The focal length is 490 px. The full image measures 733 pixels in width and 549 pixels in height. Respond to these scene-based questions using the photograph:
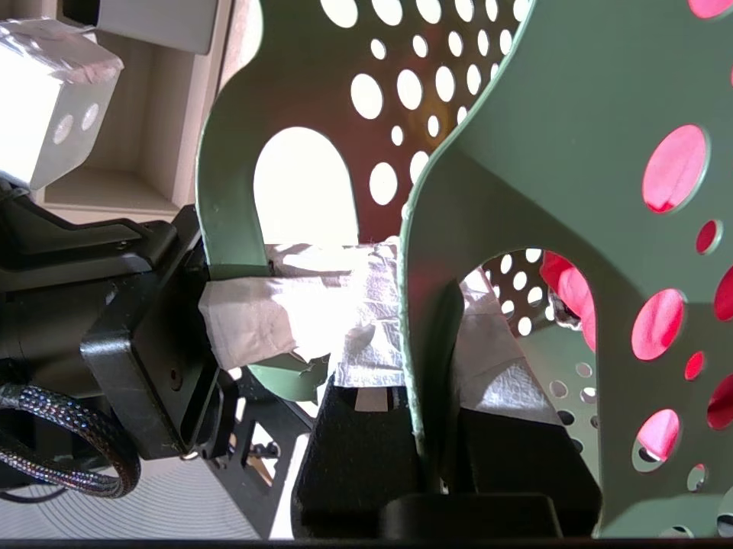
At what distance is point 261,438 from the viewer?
56.6 cm

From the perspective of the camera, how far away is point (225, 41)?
5.309ft

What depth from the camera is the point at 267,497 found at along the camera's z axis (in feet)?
1.72

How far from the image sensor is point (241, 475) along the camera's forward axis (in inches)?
21.58

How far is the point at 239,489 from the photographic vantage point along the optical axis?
0.55m
